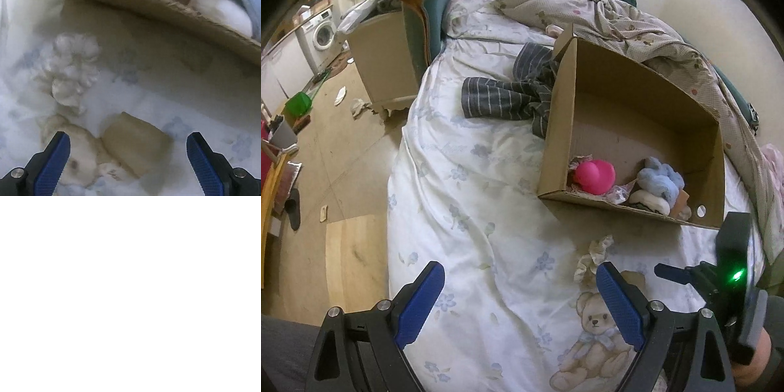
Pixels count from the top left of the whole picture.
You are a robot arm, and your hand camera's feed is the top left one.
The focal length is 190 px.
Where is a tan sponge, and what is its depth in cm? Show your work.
Pixel: (135, 145)
Endpoints: (120, 163), (150, 124)
Apparent size = √((150 − 120)² + (163 − 124)²) = 49 px
Real size ≈ 3.7 cm
Distance from the camera = focal length × real size / apparent size = 190 × 3.7 / 49 = 14.3 cm
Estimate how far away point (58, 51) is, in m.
0.123
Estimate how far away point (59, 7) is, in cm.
17.2
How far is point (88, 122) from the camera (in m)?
0.151
